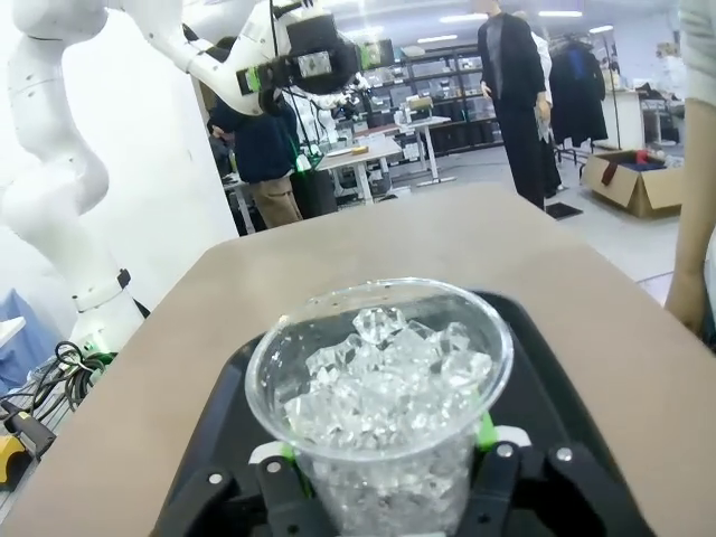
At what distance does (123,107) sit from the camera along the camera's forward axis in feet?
4.806

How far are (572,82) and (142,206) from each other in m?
4.184

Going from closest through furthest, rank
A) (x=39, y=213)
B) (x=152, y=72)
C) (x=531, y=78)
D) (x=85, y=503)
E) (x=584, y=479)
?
(x=584, y=479) → (x=85, y=503) → (x=39, y=213) → (x=152, y=72) → (x=531, y=78)

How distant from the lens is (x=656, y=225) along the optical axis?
247.2 centimetres

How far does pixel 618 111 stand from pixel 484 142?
7.552ft

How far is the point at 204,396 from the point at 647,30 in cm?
811.0

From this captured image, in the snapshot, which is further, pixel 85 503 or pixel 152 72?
pixel 152 72

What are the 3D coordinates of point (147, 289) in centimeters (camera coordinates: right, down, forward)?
(-98.1, 3.7, 182.1)

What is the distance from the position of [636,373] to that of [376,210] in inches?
22.05

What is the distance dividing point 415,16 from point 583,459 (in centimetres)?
657.1

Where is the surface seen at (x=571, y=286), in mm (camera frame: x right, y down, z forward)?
(202, 5, 333)

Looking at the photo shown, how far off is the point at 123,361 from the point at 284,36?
0.432 metres

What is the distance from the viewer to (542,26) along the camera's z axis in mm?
5039

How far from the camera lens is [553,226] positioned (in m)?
0.470

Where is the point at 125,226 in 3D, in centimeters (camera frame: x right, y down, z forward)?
(-103.1, -25.5, 168.5)

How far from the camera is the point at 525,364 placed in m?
0.249

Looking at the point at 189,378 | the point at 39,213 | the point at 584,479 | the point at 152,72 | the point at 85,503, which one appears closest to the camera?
the point at 584,479

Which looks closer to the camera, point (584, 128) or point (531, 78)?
point (531, 78)

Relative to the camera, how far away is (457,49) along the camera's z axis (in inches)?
212.85

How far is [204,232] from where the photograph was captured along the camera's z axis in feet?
5.670

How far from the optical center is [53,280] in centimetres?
182.3

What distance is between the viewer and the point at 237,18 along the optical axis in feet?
13.966
